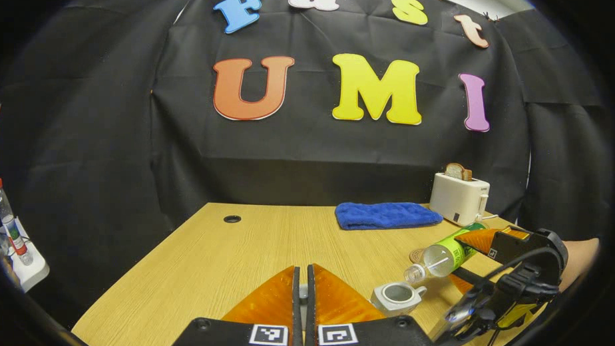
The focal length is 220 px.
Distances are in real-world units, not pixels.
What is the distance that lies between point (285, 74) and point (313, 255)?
654 millimetres

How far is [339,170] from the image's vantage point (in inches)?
27.54

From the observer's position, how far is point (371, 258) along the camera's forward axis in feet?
1.315

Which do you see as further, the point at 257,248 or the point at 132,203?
the point at 132,203

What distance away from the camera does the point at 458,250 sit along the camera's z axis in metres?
0.210

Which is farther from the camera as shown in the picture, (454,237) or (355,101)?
(355,101)

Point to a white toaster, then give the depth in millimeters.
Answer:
(460, 197), 517 millimeters

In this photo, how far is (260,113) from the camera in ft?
2.240

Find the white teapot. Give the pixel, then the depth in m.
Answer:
(398, 296), 0.222 m

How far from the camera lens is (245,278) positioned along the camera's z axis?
1.032ft

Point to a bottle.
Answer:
(11, 229)

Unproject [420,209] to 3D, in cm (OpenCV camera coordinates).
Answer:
(35.7, 12.6, 59.6)

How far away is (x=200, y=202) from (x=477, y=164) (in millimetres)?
1123

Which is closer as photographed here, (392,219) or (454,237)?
(454,237)

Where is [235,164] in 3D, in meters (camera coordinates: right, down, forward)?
(-0.244, -0.036, 0.690)

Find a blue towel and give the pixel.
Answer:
(387, 215)

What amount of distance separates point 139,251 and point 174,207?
25.1 centimetres

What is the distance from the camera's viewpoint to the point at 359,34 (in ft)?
2.108

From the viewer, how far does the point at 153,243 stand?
616 millimetres

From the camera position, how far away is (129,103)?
502 millimetres

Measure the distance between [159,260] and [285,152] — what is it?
514mm
